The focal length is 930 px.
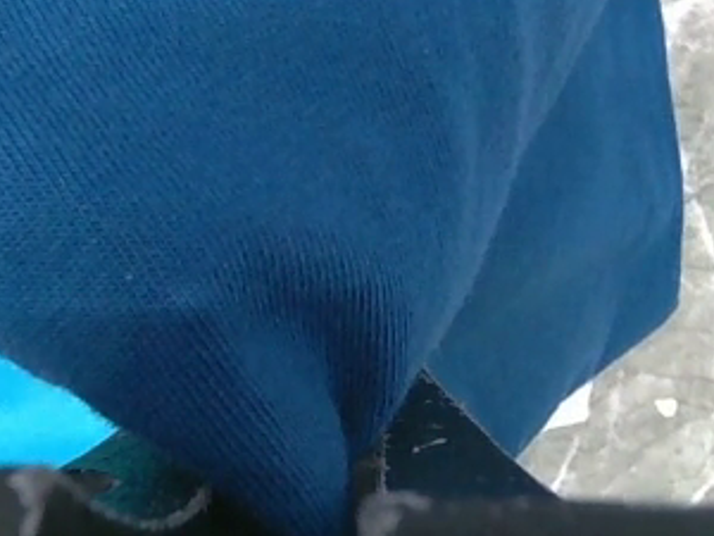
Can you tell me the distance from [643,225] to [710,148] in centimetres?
5.6

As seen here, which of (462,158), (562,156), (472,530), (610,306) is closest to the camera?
(472,530)

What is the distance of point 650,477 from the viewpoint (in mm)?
340

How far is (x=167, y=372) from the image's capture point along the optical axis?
0.082 meters

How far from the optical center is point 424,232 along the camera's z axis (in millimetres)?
103

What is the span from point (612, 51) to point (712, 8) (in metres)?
0.066

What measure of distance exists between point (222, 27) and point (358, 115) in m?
0.017

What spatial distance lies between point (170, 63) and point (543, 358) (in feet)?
0.643

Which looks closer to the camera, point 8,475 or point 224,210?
point 8,475

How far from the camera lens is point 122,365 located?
8.2 cm

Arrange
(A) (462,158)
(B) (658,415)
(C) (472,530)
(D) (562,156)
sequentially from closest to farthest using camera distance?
1. (C) (472,530)
2. (A) (462,158)
3. (D) (562,156)
4. (B) (658,415)

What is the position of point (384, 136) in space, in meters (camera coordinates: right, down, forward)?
(0.003, -0.014, 0.100)

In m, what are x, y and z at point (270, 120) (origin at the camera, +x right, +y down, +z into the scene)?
(-0.009, -0.015, 0.092)

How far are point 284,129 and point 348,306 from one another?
0.061 feet

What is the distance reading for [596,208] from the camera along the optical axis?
271 mm

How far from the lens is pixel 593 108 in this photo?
27.2 centimetres

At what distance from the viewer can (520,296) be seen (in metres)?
0.246

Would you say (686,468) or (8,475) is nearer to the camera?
(8,475)

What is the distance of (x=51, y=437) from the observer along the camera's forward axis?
0.919 ft

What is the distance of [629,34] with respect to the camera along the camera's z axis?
0.291 metres

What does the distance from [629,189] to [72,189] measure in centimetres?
23.4

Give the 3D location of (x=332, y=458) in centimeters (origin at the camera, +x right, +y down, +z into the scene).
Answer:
(-0.2, 1.7, 8.3)

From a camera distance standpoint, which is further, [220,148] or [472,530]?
[220,148]
